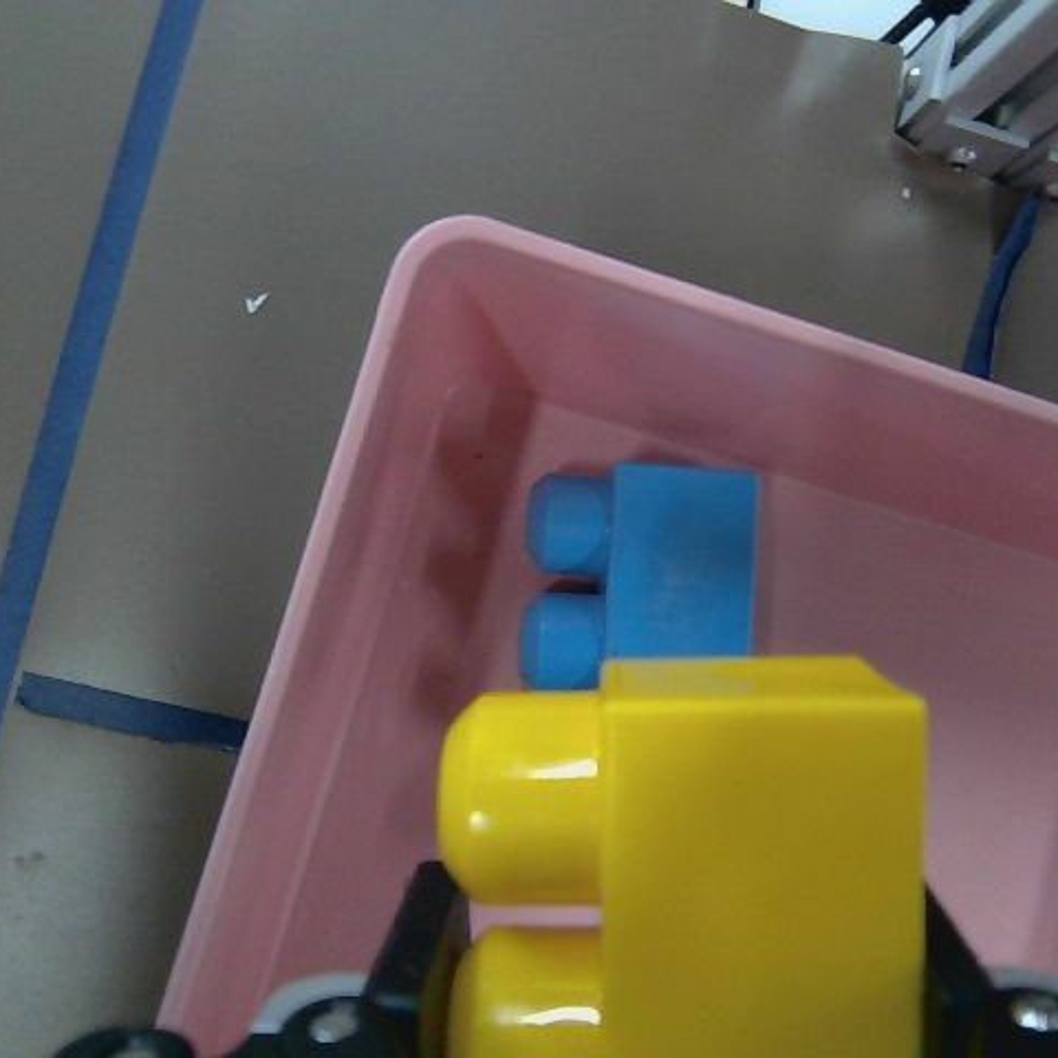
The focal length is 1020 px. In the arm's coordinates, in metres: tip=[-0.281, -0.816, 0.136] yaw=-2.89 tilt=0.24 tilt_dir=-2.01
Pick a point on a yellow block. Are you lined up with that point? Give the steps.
Yellow block: pixel (732, 803)
Spot straight below the gripper: (673, 899)
Gap right in the image ≈ -0.002 m
Gap up in the image ≈ 0.023 m
Image right, in the arm's axes = (cos(yaw), sin(yaw)) = (cos(-2.89), sin(-2.89)) = (-0.969, -0.249)
Image up, in the arm's axes = (-sin(yaw), cos(yaw)) = (0.249, -0.969)
Move = gap right × image right + gap up × image up = -0.002 × (-0.969, -0.249) + 0.023 × (0.249, -0.969) = (0.008, -0.022) m
Target = tip + move = (-0.281, -0.816) + (0.008, -0.022) = (-0.273, -0.838) m
Distance to move = √(0.008² + (-0.022)²) = 0.023 m
Lined up (within 0.02 m)? 0.023 ≥ 0.02, so no
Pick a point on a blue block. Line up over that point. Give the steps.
Blue block: pixel (664, 534)
Spot straight below the gripper: (673, 899)
Gap right in the image ≈ 0.021 m
Gap up in the image ≈ 0.064 m
Image right, in the arm's axes = (cos(yaw), sin(yaw)) = (cos(-2.89), sin(-2.89)) = (-0.969, -0.249)
Image up, in the arm's axes = (-sin(yaw), cos(yaw)) = (0.249, -0.969)
Move = gap right × image right + gap up × image up = 0.021 × (-0.969, -0.249) + 0.064 × (0.249, -0.969) = (-0.004, -0.067) m
Target = tip + move = (-0.281, -0.816) + (-0.004, -0.067) = (-0.285, -0.883) m
Distance to move = √((-0.004)² + (-0.067)²) = 0.067 m
Lined up already (within 0.02 m)? 0.067 ≥ 0.02, so no
